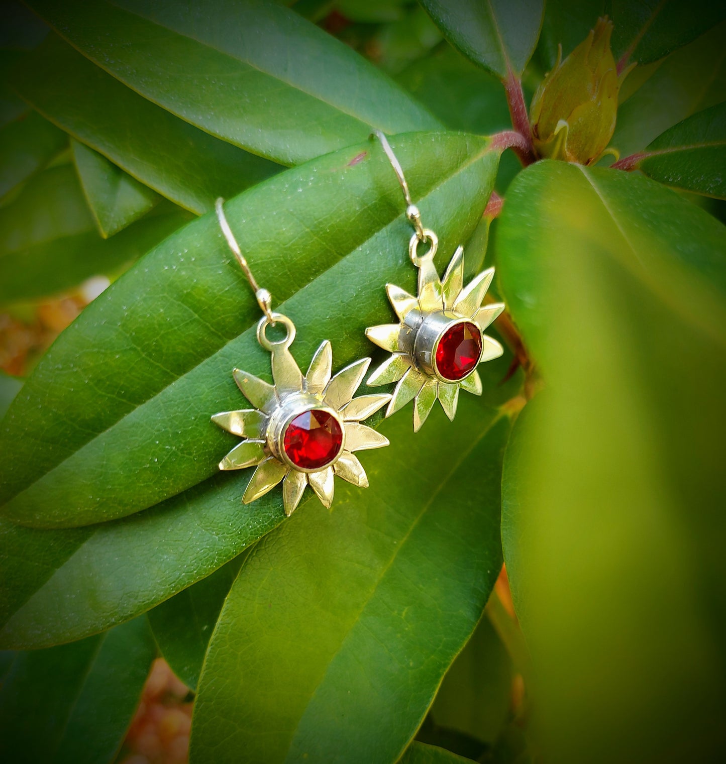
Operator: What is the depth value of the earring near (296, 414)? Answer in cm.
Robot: About 10.4 centimeters.
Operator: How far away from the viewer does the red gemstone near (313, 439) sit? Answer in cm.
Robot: About 10.5 centimeters.
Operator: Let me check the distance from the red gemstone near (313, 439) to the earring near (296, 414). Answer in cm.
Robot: About 0.4 centimeters.
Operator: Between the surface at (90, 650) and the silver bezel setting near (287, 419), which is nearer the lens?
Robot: The silver bezel setting near (287, 419).
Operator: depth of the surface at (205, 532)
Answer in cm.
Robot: About 10.4 centimeters.
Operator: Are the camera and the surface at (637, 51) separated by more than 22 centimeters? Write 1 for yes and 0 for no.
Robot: 0
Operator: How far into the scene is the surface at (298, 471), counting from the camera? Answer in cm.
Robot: About 10.6 centimeters.
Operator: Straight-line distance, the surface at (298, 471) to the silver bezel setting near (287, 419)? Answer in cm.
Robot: About 0.7 centimeters.
